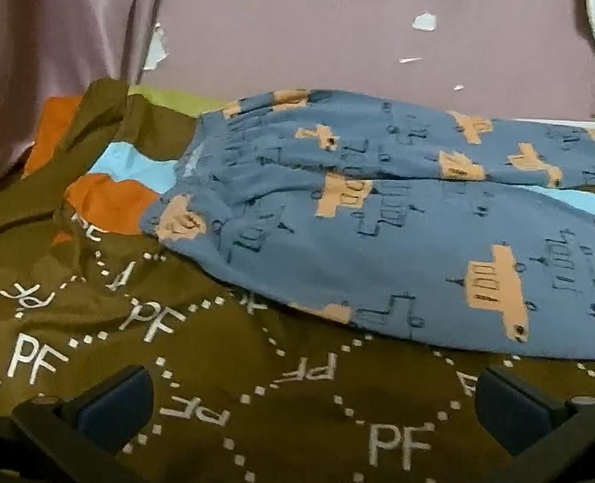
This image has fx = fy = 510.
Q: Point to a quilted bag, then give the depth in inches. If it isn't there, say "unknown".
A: unknown
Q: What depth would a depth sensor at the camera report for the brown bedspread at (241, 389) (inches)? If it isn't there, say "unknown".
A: Approximately 10.2 inches.
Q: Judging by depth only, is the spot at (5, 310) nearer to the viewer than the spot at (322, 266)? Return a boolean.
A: True
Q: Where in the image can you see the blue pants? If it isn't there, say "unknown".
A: (445, 246)
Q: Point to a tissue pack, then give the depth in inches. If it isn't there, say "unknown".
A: unknown
